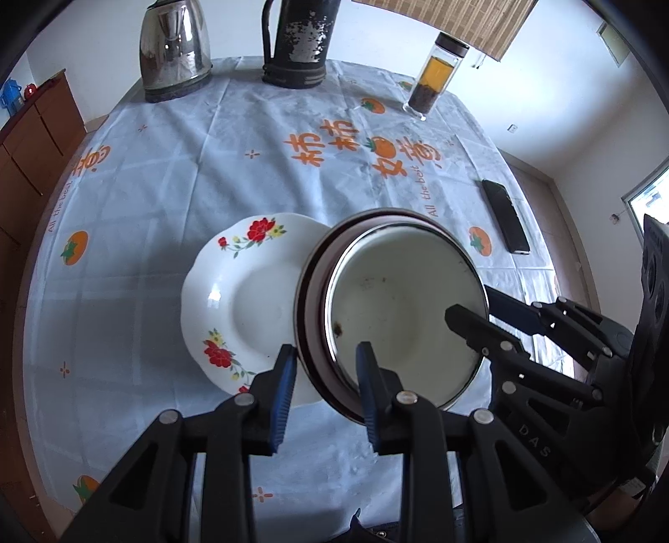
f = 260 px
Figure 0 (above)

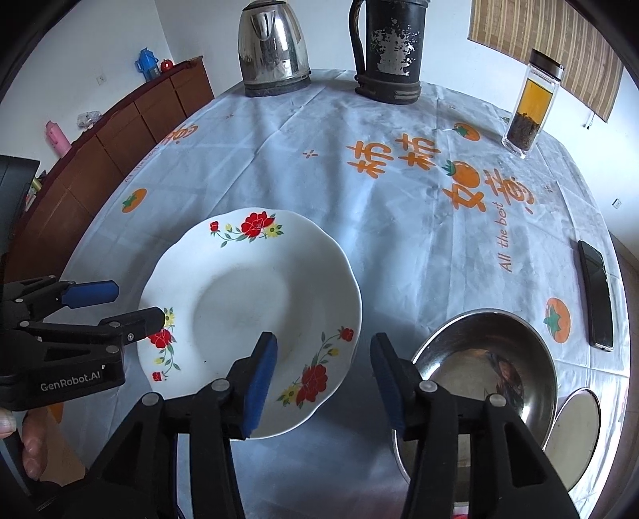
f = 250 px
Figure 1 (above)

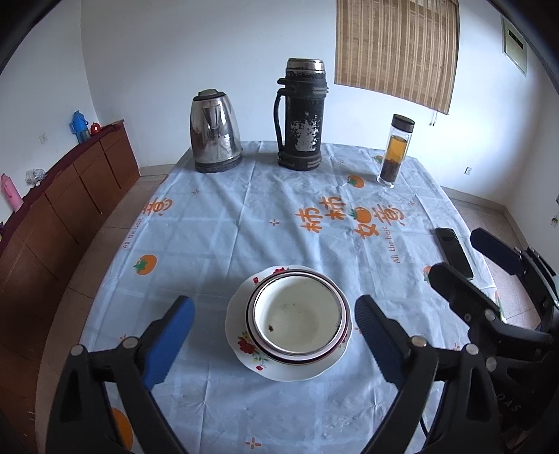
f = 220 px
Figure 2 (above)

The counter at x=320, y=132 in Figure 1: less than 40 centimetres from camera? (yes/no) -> Yes
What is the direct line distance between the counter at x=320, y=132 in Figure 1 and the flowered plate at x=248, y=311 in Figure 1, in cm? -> About 28.4 centimetres, straight-line.
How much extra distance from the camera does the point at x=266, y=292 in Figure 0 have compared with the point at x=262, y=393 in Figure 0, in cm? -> Roughly 15.7 centimetres.
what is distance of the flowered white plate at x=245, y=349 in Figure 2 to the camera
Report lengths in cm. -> The depth is 25.3 centimetres.
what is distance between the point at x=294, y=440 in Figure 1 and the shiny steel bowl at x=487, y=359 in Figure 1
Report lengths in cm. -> It comes to 15.2 centimetres.
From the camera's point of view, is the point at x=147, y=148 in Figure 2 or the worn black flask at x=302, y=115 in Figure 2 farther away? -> I think the point at x=147, y=148 in Figure 2.
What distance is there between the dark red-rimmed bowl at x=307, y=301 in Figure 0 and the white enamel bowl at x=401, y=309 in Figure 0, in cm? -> Roughly 8.2 centimetres.
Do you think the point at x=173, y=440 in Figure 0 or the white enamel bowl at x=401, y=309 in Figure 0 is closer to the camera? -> That would be the point at x=173, y=440 in Figure 0.
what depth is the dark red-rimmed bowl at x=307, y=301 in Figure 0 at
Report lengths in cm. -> 11.5 centimetres or so.
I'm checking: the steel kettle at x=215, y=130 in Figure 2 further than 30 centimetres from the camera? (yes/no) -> Yes
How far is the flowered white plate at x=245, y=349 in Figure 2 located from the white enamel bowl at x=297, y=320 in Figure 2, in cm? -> 8.3 centimetres or so.
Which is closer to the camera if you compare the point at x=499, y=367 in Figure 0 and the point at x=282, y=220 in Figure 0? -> Going with the point at x=499, y=367 in Figure 0.
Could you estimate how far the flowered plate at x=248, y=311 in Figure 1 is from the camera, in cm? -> I'd say 18.6 centimetres.
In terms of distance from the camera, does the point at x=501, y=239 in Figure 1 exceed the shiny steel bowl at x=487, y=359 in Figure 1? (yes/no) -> Yes
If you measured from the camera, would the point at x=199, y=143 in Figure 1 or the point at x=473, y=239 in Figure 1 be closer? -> The point at x=473, y=239 in Figure 1 is nearer.
